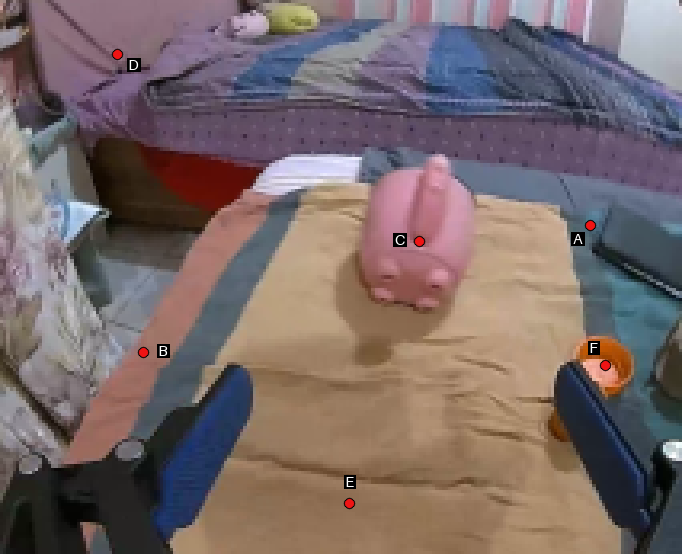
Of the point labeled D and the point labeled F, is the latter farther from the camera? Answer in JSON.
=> {"estimate": false}
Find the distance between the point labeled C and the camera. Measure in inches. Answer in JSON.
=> {"estimate_in": 9}
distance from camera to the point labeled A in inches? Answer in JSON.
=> {"estimate_in": 12}
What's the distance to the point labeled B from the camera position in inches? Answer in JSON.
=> {"estimate_in": 9}
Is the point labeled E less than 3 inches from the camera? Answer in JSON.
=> {"estimate": false}
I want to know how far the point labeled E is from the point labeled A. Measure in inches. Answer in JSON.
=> {"estimate_in": 12}
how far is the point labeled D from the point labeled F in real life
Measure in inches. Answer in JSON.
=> {"estimate_in": 67}
